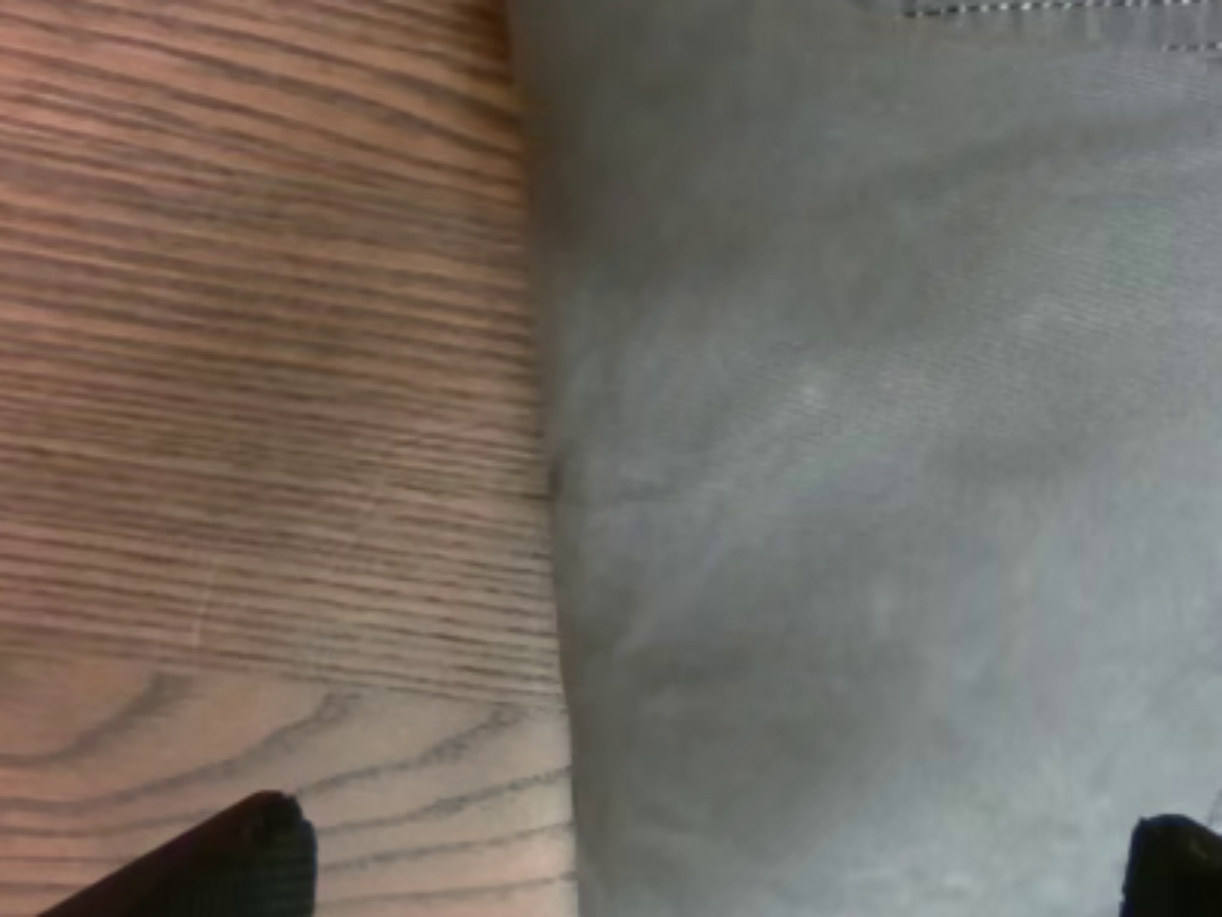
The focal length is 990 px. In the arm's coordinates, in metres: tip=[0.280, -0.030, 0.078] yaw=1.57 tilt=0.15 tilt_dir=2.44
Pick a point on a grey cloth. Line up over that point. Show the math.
Grey cloth: at (1123, 373)
Where the gripper would land: (676, 529)
Error right in the image ~ 0.079 m
Error up in the image ~ 0.028 m
Image right, in the arm's axes = (cos(yaw), sin(yaw)) = (cos(1.57), sin(1.57)) = (0.001, 1.000)
Image up, in the arm's axes = (-sin(yaw), cos(yaw)) = (-1.000, 0.001)
Move = error right * image right + error up * image up = 0.079 * (0.001, 1.000) + 0.028 * (-1.000, 0.001) = (-0.028, 0.079) m
Target = tip + move = (0.280, -0.030) + (-0.028, 0.079) = (0.252, 0.049) m
Length of the move = sqrt((-0.028)**2 + 0.079**2) = 0.084 m
Lined up before moving (within 0.02 m)? 0.084 >= 0.02, so no
